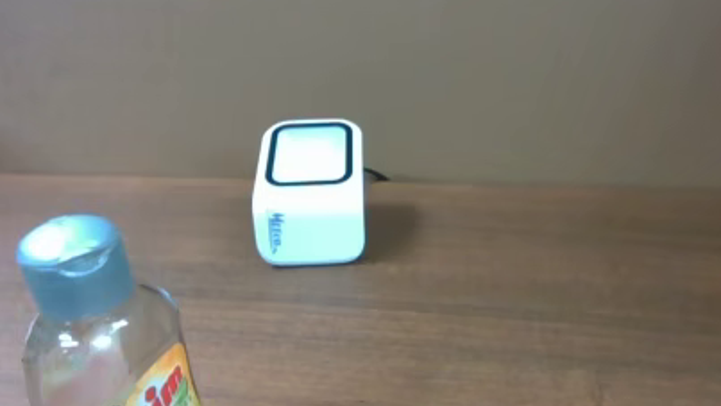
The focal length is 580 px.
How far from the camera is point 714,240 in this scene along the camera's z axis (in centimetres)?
48.0

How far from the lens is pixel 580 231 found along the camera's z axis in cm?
50.9

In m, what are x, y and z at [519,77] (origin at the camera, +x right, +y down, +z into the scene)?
(0.157, -0.123, 0.566)

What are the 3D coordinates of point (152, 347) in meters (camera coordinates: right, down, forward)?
(-0.074, 0.052, 0.213)

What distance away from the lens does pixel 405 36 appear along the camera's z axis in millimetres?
570

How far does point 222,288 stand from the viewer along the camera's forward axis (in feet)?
1.527

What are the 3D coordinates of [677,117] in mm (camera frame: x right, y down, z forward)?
(313, -85, 552)

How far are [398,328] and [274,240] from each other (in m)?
0.135

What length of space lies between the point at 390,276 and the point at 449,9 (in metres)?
0.263

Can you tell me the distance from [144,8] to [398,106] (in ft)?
0.892

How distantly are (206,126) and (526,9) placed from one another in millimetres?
356

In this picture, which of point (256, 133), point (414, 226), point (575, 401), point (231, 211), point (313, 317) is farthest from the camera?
point (256, 133)

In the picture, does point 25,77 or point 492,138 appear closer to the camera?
point 492,138

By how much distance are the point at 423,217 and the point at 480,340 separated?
0.189 metres

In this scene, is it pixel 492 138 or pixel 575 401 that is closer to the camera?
pixel 575 401

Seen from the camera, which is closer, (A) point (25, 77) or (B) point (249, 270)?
(B) point (249, 270)

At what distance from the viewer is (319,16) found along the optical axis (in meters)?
0.578

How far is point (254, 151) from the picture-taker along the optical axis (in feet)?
2.160

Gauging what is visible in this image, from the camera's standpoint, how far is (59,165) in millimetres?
716

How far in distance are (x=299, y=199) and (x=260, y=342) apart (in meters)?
0.124

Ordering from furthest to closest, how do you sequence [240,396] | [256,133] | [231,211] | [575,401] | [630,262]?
1. [256,133]
2. [231,211]
3. [630,262]
4. [240,396]
5. [575,401]

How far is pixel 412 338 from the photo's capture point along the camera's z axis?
1.283 ft

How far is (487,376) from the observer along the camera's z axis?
1.150 ft
